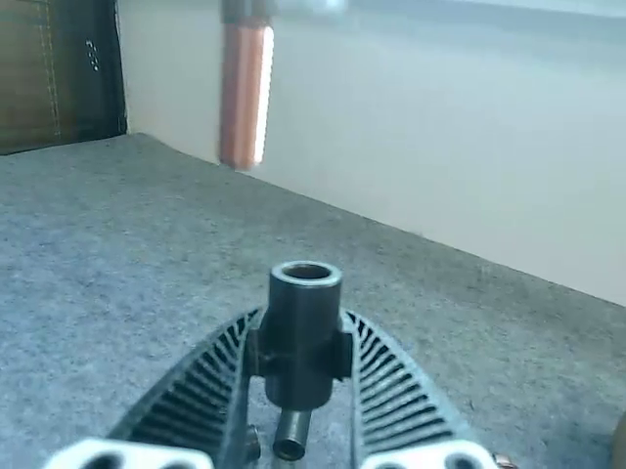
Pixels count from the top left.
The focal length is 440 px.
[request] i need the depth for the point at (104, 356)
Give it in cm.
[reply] 29.8 cm
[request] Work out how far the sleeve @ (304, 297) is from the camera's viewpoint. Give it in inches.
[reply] 4.3 in
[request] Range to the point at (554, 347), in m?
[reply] 0.356 m
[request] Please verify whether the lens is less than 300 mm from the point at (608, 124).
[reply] no
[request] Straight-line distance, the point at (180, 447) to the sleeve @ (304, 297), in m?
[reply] 0.044 m
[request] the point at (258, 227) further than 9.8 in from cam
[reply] yes
